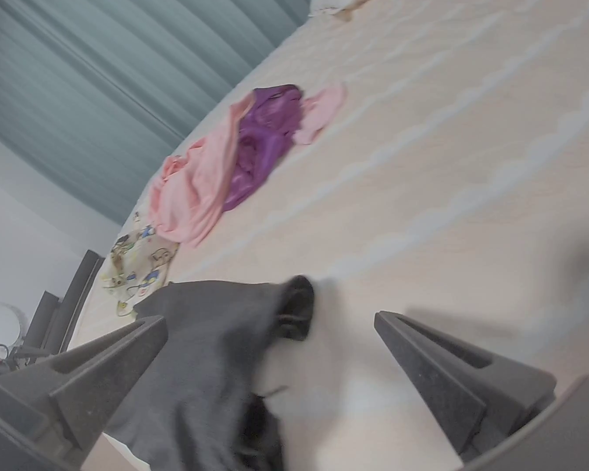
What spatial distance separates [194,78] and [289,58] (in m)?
1.098

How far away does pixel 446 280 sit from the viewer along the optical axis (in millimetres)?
105

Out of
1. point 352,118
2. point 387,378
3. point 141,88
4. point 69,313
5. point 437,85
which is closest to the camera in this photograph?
point 387,378

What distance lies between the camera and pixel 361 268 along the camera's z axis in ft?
0.464

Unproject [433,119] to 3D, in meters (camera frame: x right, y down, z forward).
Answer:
(0.112, -0.086, 0.151)

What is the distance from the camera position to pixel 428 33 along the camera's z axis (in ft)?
0.640

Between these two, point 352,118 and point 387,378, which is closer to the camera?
point 387,378

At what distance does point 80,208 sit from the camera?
6.325 ft

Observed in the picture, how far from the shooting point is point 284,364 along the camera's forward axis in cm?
13.9

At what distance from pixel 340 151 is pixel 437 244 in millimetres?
128

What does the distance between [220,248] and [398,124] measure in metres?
0.229

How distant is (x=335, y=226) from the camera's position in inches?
6.71

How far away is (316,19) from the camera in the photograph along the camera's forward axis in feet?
2.186

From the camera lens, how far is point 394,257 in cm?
13.0

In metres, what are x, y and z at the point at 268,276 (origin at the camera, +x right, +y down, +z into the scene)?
(-0.022, 0.035, 0.190)

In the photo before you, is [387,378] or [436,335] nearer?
[436,335]

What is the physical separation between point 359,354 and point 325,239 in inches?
3.27

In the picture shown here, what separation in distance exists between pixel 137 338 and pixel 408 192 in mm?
165

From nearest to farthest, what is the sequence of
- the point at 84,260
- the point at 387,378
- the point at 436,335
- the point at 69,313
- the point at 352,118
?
the point at 436,335, the point at 387,378, the point at 352,118, the point at 69,313, the point at 84,260

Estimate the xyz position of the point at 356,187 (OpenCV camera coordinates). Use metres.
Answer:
(0.049, -0.036, 0.174)

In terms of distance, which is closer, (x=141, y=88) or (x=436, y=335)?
(x=436, y=335)

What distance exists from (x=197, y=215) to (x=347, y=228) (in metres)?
0.225

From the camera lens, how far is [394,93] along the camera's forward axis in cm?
19.4
